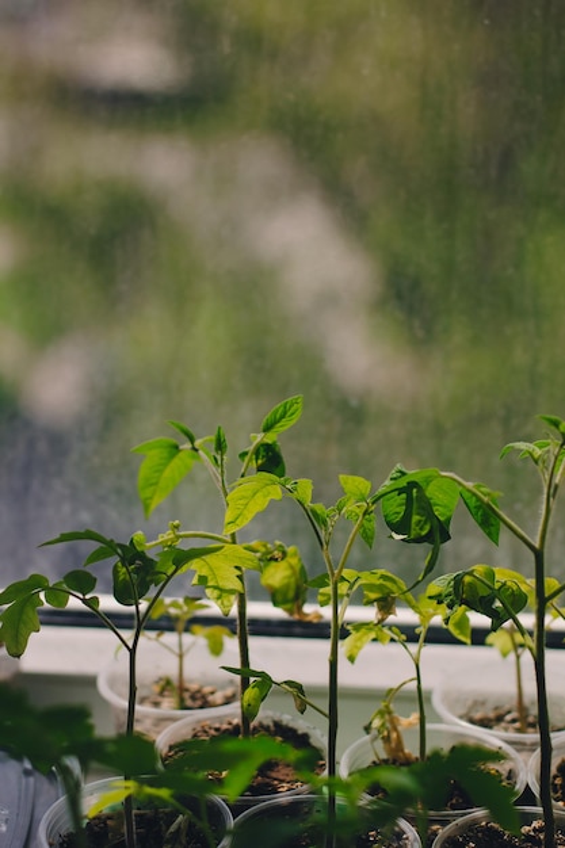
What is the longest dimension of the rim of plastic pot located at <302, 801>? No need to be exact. Approx. 3 in.
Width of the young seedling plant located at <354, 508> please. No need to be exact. Approx. 3 in.
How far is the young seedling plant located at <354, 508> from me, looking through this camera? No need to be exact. Approx. 21 in.
